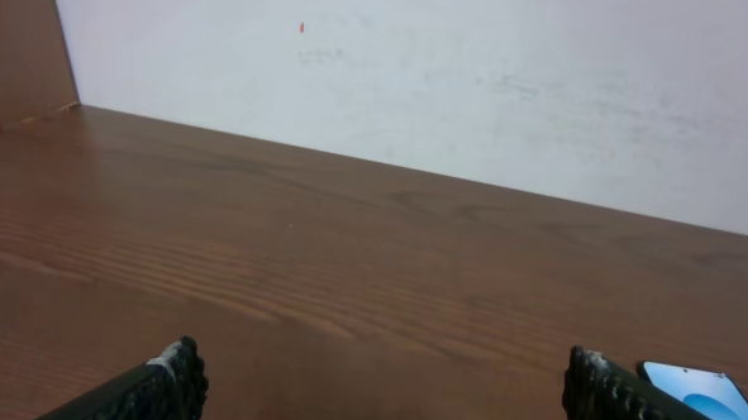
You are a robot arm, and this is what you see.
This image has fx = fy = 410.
**in the cam frame, jaws up or down toward the phone**
Head down to aim at the phone.

**Is the phone positioned to the left or right of the gripper in this frame?**
Looks like right.

**Please estimate how far the phone lies ahead of the gripper tips along its pointing axis.**
That'd be 16.0 cm.

